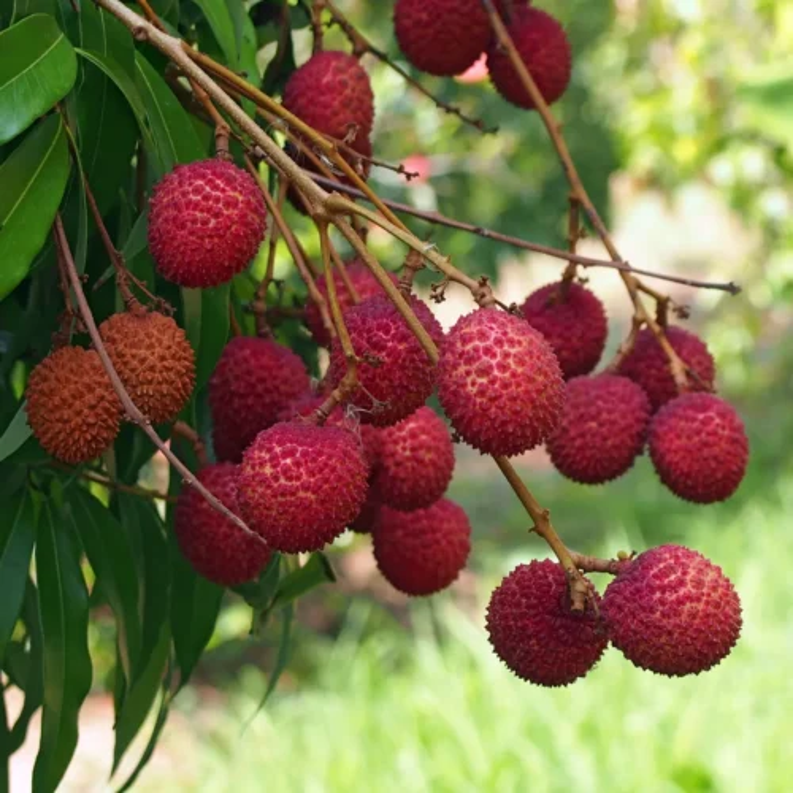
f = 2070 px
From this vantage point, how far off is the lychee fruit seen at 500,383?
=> roughly 48.9 cm
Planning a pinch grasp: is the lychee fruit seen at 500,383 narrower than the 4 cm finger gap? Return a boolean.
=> true
